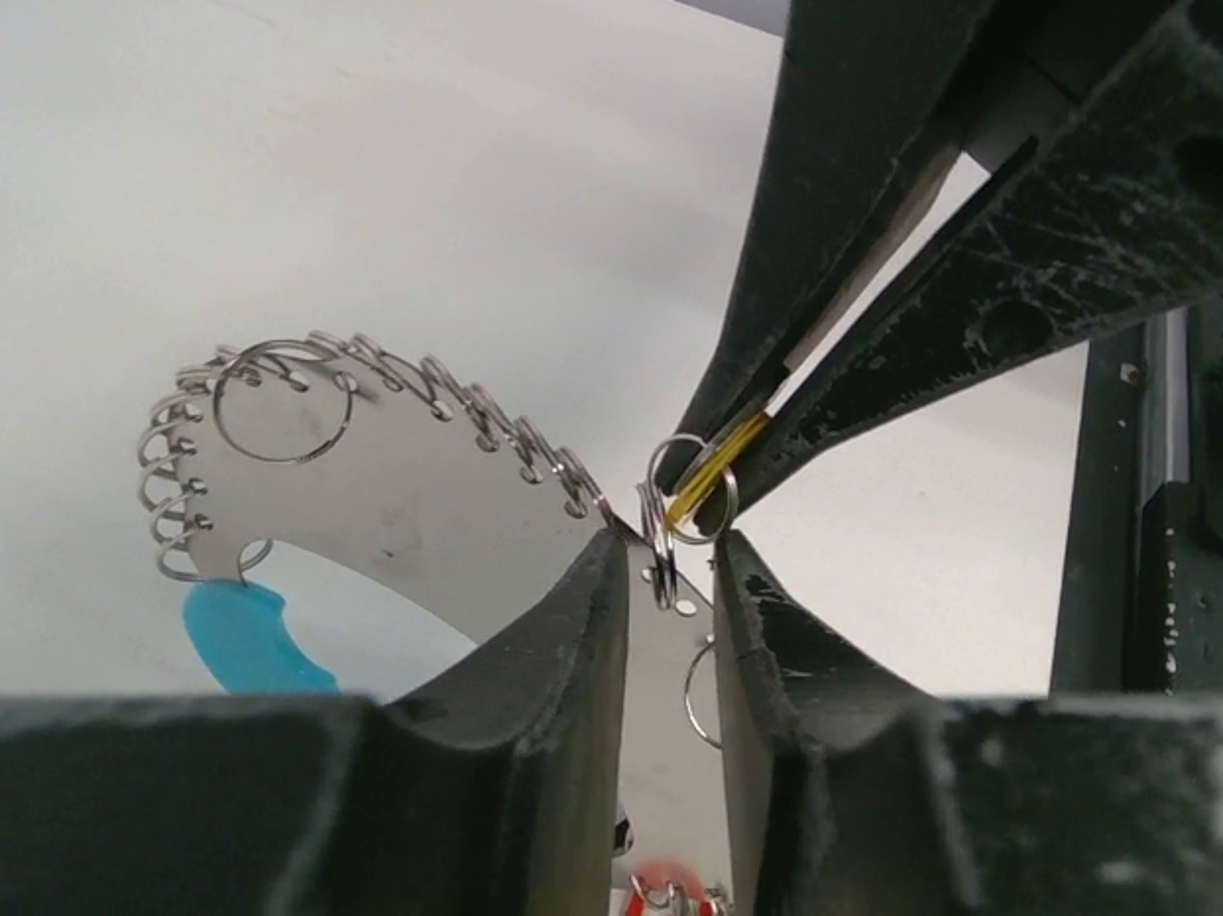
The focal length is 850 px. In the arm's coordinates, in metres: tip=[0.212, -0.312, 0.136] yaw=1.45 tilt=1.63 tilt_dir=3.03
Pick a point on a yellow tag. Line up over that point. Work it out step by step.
Yellow tag: at (706, 478)
Where the gripper would land: (669, 549)
Error right in the image ≈ 0.003 m
Error up in the image ≈ 0.002 m
Image right, in the arm's axes = (cos(yaw), sin(yaw)) = (cos(1.45), sin(1.45)) = (0.121, 0.993)
Image up, in the arm's axes = (-sin(yaw), cos(yaw)) = (-0.993, 0.121)
Move = error right × image right + error up × image up = 0.003 × (0.121, 0.993) + 0.002 × (-0.993, 0.121) = (-0.002, 0.003) m
New position = tip + move = (0.212, -0.312) + (-0.002, 0.003) = (0.210, -0.309) m
Distance to move = √((-0.002)² + 0.003²) = 0.004 m
Lined up before the move (within 0.02 m)? 0.004 < 0.02, so yes
